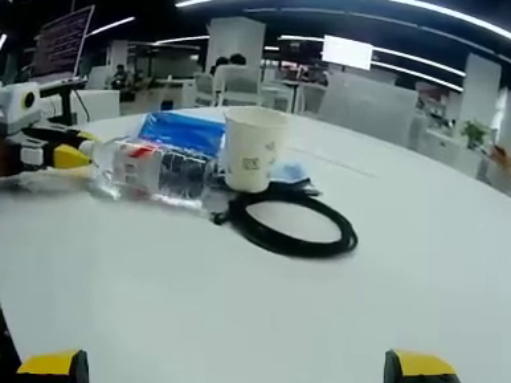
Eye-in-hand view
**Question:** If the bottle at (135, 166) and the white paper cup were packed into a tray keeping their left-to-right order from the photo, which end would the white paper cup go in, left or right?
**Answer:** right

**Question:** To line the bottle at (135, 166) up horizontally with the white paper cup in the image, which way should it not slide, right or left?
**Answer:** left

